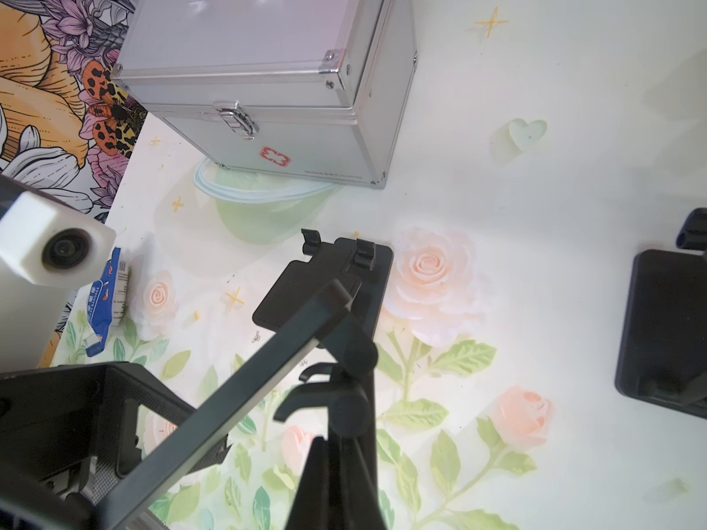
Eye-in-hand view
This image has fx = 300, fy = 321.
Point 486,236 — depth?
31.1 centimetres
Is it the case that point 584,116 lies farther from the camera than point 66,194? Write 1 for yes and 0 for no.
0
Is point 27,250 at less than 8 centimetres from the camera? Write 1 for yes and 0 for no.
0
